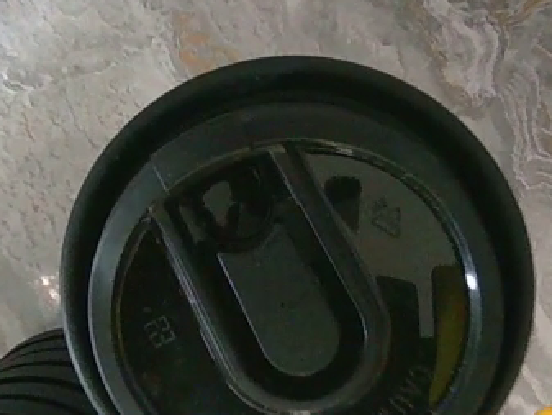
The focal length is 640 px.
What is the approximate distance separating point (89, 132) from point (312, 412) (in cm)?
15.2

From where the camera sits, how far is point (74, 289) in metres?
0.118

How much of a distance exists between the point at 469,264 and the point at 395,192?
1.7cm

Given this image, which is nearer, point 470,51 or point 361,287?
point 361,287

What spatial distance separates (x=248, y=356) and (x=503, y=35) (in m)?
0.162

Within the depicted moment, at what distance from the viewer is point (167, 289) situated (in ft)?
0.362

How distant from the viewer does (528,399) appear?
0.237 metres

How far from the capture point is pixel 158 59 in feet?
0.738

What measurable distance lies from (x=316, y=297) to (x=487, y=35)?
0.493 ft

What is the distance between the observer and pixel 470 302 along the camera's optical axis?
11.0cm

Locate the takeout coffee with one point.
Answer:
[300, 282]

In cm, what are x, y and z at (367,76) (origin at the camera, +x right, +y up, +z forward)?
(1.6, 2.3, 11.5)

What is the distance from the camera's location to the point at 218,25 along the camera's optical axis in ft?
0.733

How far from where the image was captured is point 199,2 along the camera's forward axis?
22.3 centimetres

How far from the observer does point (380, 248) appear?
0.357 feet

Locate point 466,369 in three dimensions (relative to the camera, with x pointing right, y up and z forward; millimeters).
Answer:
(31, -27, 111)

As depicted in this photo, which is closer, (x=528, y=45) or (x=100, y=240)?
(x=100, y=240)
